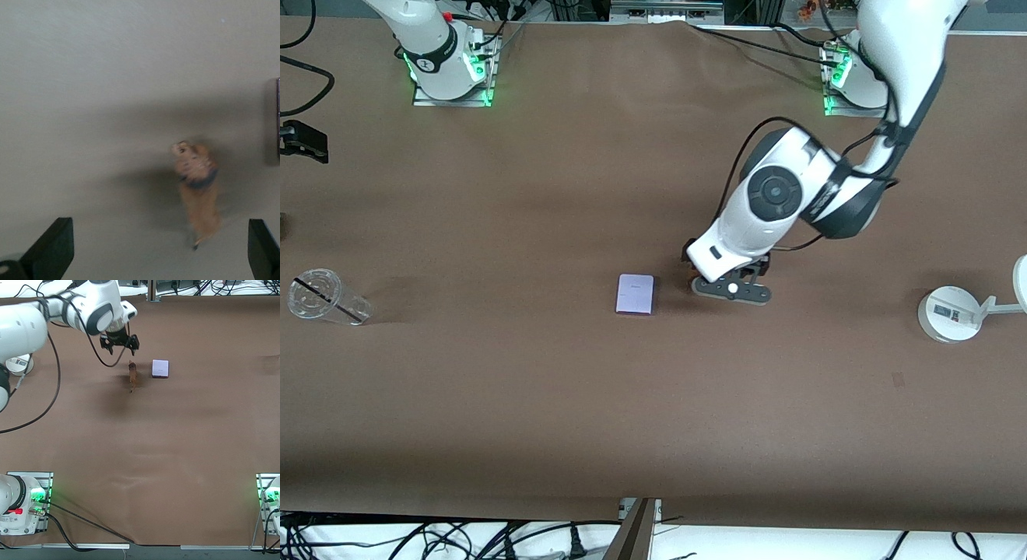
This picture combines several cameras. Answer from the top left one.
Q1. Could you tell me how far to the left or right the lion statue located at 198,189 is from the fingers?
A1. right by 0.024 meters

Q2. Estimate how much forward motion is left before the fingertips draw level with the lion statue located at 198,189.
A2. ~0.067 meters

